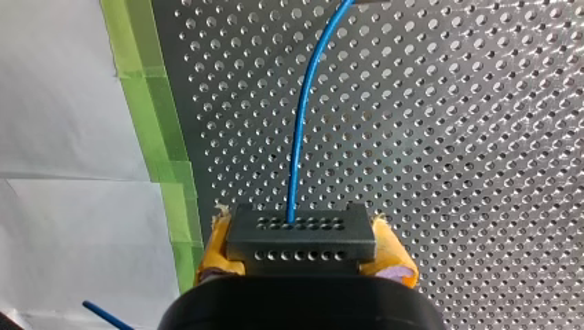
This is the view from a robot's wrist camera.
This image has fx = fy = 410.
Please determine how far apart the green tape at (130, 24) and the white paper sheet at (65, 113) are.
0.129 m

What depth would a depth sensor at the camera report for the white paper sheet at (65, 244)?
0.545 m

